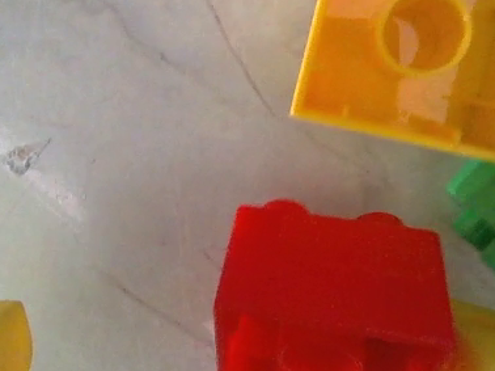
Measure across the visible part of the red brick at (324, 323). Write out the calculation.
True size ≈ 3.1 cm
Edge pixels: (215, 323), (452, 323)
Size in the image = 452 − 215 = 237 px
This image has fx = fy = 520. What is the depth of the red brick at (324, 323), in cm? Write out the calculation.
Depth = focal length × true size ÷ size in the image = 520 × 3.1 ÷ 237 = 6.8 cm
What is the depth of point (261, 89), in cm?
10.0
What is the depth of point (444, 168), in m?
0.095
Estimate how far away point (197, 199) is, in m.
0.105
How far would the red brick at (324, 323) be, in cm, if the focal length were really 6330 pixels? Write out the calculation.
Depth = focal length × true size ÷ size in the image = 6330 × 3.1 ÷ 237 = 82.8 cm
